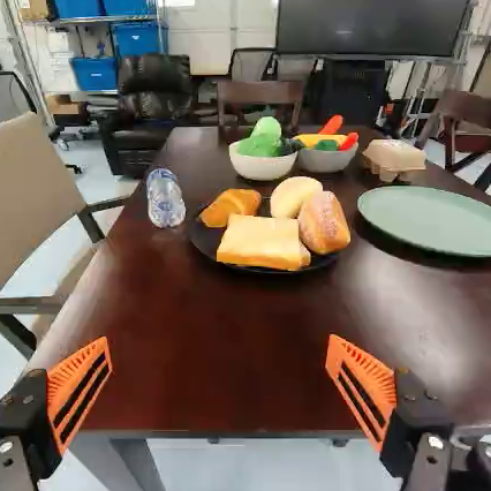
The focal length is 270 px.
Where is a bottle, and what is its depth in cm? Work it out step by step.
Position in the image: (166, 198)
Edges: (147, 199), (180, 195)
Apparent size = √((180 - 147)² + (199 - 195)²) = 33 px
True size ≈ 5.8 cm
Depth = focal length × true size / apparent size = 270 × 5.8 / 33 = 47.5 cm
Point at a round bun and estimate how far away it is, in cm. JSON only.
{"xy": [295, 196], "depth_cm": 47.0}
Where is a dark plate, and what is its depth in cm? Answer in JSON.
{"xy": [205, 248], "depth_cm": 41.9}
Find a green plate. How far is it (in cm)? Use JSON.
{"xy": [440, 223], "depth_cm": 48.7}
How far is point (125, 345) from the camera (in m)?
0.293
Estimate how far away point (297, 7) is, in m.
2.653
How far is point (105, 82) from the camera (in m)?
3.010
